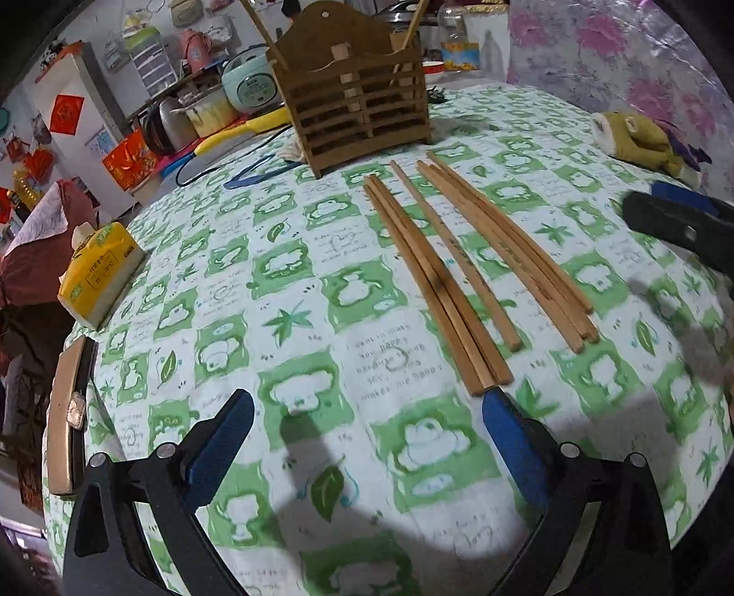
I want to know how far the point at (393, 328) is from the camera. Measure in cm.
14.4
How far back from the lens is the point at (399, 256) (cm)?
17.4
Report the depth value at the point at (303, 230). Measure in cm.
21.0
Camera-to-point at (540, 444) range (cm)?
6.8
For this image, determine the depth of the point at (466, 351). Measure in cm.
12.5
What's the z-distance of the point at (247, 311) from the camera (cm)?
17.1
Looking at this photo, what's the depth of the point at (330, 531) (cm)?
8.9
